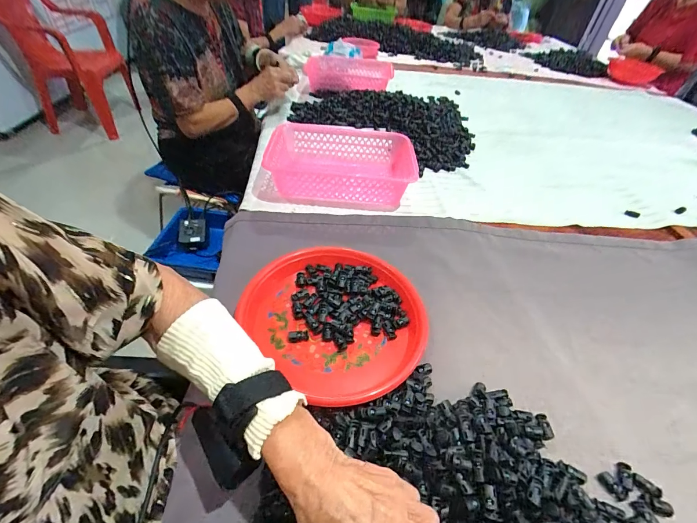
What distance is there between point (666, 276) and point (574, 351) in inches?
12.41

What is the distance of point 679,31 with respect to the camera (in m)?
1.619

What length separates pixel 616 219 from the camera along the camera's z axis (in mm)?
749

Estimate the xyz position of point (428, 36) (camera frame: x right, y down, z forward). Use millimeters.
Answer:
(392, -1105, 1647)

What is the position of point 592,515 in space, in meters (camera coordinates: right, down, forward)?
(0.246, 0.256, 0.337)

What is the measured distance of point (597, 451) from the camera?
0.385 meters

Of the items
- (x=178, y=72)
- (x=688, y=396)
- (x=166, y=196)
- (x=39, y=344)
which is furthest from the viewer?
(x=166, y=196)

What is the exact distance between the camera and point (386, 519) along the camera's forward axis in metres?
0.240

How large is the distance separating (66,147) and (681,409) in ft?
8.141

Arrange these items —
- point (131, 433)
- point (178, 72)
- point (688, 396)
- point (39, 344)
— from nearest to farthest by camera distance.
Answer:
point (39, 344)
point (131, 433)
point (688, 396)
point (178, 72)

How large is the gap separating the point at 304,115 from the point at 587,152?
0.827 meters

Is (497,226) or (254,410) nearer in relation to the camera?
(254,410)

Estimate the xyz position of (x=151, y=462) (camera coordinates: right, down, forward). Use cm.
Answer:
(-19.6, 20.0, 33.3)

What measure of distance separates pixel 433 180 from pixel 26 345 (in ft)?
2.508

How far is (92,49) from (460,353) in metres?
2.328

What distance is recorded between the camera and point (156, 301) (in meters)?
0.283

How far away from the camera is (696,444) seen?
15.78 inches

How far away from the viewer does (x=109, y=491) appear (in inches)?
10.97

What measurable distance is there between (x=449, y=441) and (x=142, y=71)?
1.026 m

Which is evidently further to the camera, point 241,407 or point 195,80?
point 195,80

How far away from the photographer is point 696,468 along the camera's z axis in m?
0.380

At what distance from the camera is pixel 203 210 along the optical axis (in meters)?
1.072

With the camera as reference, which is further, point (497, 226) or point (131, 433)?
point (497, 226)
